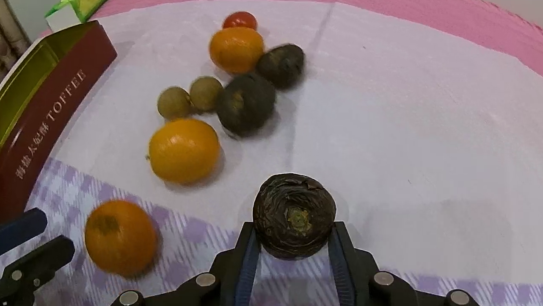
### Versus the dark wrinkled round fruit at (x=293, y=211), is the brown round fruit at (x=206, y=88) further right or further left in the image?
Left

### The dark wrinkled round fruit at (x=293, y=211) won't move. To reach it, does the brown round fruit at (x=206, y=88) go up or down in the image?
Down

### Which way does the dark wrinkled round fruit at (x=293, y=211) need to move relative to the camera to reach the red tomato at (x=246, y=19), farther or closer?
Farther

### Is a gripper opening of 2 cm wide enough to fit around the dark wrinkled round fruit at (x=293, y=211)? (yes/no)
No

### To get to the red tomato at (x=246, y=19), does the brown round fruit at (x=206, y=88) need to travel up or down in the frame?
Up

